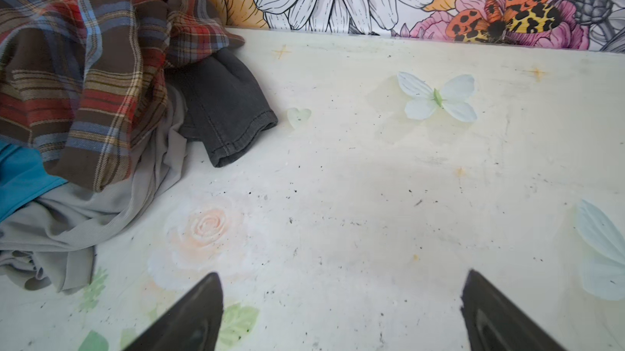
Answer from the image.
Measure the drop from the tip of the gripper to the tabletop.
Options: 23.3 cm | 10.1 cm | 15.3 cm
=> 15.3 cm
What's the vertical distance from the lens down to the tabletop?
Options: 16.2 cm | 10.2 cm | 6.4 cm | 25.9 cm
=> 25.9 cm
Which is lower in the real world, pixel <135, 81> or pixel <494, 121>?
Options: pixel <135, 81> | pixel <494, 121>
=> pixel <494, 121>
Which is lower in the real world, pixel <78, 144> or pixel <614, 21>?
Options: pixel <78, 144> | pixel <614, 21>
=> pixel <614, 21>
